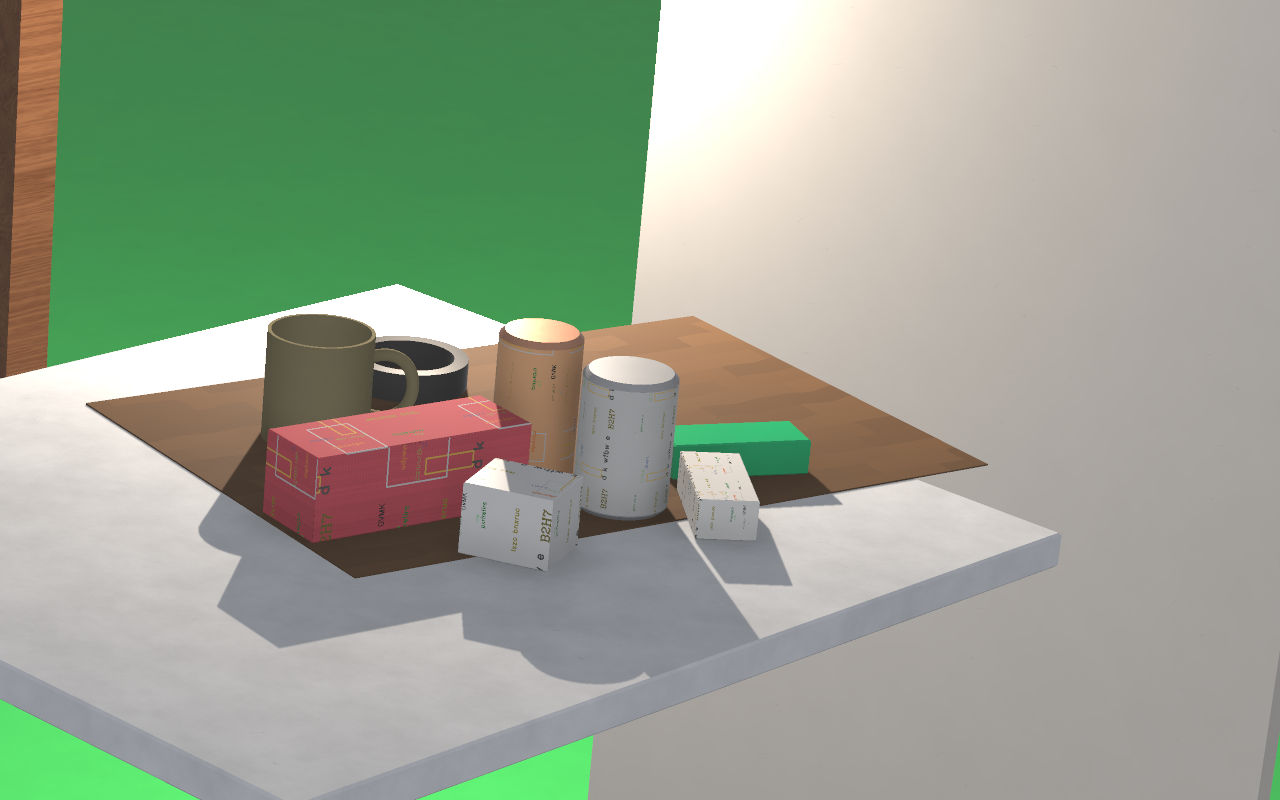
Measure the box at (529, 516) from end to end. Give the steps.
True size ≈ 9.2 cm
Edges: (462, 502), (578, 527)
Size in pixels = sqrt((578 - 462)^2 + (527 - 502)^2) = 119 px
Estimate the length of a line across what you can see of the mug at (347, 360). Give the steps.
True size ≈ 10.4 cm
Edges: (264, 381), (393, 349)
Size in pixels = sqrt((393 - 264)^2 + (381 - 349)^2) = 133 px
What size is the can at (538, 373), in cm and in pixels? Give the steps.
True size ≈ 11.3 cm
Edges: (530, 464), (543, 319)
Size in pixels = sqrt((543 - 530)^2 + (464 - 319)^2) = 146 px
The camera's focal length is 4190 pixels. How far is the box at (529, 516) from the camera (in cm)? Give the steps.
Depth = focal length * true size / size in pixels = 4190 * 9.2 / 119 = 323.9 cm
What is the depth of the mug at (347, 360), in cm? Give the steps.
Depth = focal length * true size / size in pixels = 4190 * 10.4 / 133 = 327.6 cm
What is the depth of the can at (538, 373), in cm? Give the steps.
Depth = focal length * true size / size in pixels = 4190 * 11.3 / 146 = 324.3 cm
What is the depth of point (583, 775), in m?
4.402
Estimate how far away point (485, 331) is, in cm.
360.1
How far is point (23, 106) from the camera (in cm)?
444.5
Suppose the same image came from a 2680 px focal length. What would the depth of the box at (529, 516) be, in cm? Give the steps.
Depth = focal length * true size / size in pixels = 2680 * 9.2 / 119 = 207.2 cm
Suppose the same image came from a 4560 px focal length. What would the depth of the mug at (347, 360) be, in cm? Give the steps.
Depth = focal length * true size / size in pixels = 4560 * 10.4 / 133 = 356.6 cm
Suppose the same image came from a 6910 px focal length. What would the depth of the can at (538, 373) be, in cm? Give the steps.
Depth = focal length * true size / size in pixels = 6910 * 11.3 / 146 = 534.8 cm
